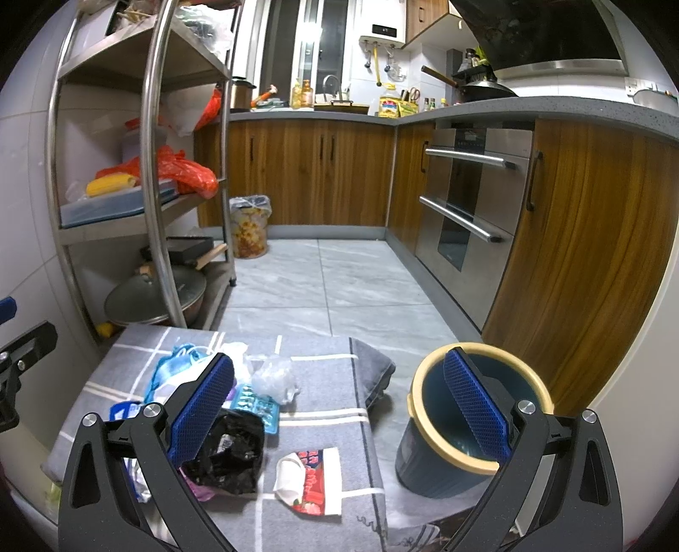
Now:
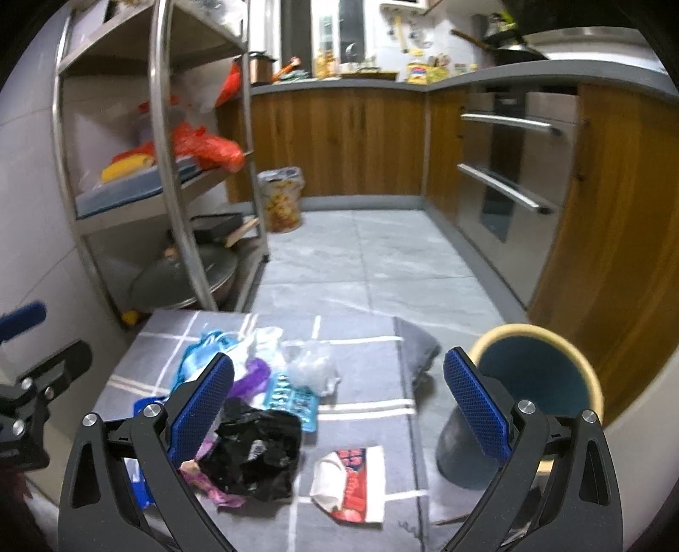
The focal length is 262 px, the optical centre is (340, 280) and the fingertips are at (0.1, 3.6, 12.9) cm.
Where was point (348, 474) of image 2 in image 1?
[306, 471]
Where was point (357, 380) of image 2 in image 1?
[314, 392]
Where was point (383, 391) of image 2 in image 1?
[339, 401]
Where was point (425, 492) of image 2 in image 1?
[380, 491]
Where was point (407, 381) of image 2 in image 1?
[360, 394]
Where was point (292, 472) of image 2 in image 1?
[257, 470]
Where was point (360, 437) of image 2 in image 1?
[317, 442]
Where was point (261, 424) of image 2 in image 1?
[229, 420]
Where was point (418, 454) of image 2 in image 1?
[372, 457]
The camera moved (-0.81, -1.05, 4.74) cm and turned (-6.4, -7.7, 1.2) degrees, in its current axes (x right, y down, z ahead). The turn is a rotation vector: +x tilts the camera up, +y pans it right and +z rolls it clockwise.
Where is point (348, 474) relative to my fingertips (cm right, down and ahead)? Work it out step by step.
Same point in image 1: (306, 471)
Lens distortion: significant, but it mostly cancels in the depth
Corrected for the turn = (306, 471) rotated by (6.4, 7.7, -1.2) degrees = (346, 429)
Shift in y = 429 − 474 = -45 px
Pixels from centre = 429 − 280 = 149 px
Depth = (focal length × move down − pixels from centre × move ahead) ÷ shift = (262 × (-1.05) − 149 × 4.74) ÷ (-45) = (-275.1 − 706.26) ÷ (-45) = -981.36 ÷ (-45) = 21.8 cm
Right of the camera ≈ 0.8 cm
Down from the camera ≈ 20.2 cm
From the fingertips = (right, down, depth) − fingertips = (0.8, 20.2, 21.8) − (0.1, 3.6, 12.9) = (0.7, 16.6, 8.9) cm
Between the fingers? no
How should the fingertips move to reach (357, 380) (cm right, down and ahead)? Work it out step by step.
Same point in image 1: (314, 392)
Lens distortion: too large to triangulate
Depth ≈ 34.9 cm
Right of the camera ≈ 2.3 cm
Down from the camera ≈ 14.0 cm
From the fingertips = (right, down, depth) − fingertips = (2.3, 14.0, 34.9) − (0.1, 3.6, 12.9) = (2.2, 10.4, 22.0) cm
Between the fingers? no
